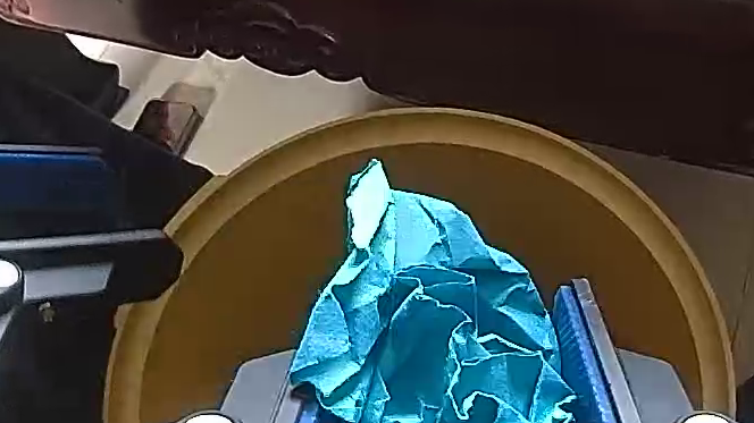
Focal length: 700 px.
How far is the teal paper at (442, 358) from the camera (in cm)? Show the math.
Real size ≈ 3.9 cm
Opposite edges: (305, 328), (568, 386)
Size in pixels = √((568 - 305)² + (386 - 328)²) = 269 px
Depth = focal length × real size / size in pixels = 700 × 3.9 / 269 = 10.1 cm
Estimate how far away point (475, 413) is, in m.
0.091
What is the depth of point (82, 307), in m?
0.127
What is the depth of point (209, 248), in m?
0.342
